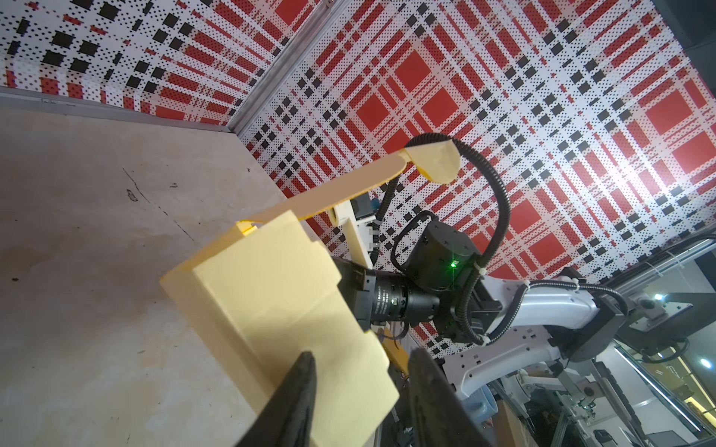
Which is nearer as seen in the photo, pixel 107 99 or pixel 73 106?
pixel 73 106

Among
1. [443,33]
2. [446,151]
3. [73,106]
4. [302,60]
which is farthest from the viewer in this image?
[302,60]

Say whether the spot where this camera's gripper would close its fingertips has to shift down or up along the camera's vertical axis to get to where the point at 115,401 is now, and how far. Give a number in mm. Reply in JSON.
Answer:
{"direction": "down", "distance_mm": 112}

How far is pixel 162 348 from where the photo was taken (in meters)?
0.29

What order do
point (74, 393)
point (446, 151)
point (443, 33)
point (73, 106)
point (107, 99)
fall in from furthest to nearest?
1. point (443, 33)
2. point (107, 99)
3. point (73, 106)
4. point (74, 393)
5. point (446, 151)

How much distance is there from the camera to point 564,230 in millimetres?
706

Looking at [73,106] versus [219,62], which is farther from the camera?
[219,62]

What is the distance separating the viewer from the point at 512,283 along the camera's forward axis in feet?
1.20

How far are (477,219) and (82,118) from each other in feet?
2.85

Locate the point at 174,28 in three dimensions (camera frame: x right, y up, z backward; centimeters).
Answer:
(-34.3, 33.0, -46.0)

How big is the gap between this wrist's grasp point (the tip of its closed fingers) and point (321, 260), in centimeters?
4.3

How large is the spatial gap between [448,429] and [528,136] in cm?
78.7

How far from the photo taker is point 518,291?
0.35 meters

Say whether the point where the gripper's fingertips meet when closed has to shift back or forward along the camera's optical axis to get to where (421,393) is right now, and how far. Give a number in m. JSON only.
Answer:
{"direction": "back", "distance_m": 0.018}

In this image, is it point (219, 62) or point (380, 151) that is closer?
point (219, 62)

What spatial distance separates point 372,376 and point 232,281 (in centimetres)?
7.5

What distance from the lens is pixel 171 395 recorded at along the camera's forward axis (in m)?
0.28

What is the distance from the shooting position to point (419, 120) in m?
0.71

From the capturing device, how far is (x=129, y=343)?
10.83 inches

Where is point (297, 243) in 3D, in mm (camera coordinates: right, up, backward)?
(-28, -9, -109)

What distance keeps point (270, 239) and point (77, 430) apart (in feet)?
0.94

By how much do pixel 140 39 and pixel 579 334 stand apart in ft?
2.82

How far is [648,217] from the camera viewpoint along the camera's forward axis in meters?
0.66

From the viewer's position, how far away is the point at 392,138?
2.401ft

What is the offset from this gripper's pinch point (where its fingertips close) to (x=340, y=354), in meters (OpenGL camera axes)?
(-0.010, -0.006, -0.017)

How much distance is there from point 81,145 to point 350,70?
0.59 metres

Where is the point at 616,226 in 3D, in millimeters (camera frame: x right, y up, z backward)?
(687, -13, -678)
